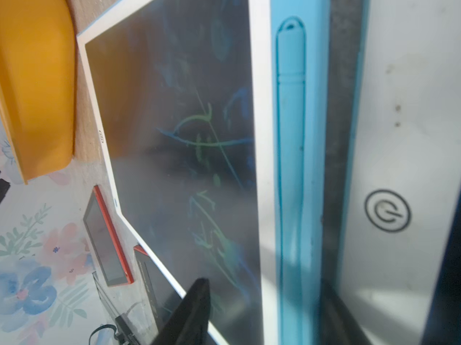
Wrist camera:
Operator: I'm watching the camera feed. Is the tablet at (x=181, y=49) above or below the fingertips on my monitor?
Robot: Above.
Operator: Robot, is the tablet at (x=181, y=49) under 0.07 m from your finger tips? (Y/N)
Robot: N.
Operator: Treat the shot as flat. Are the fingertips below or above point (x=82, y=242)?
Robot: Below.
